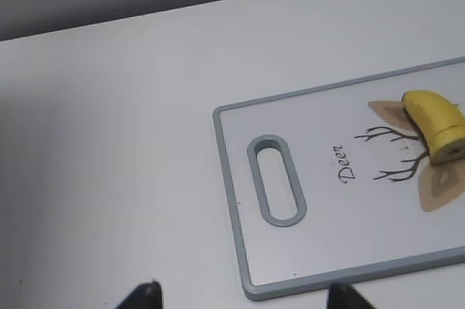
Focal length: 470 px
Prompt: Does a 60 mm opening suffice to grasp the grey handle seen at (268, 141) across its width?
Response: yep

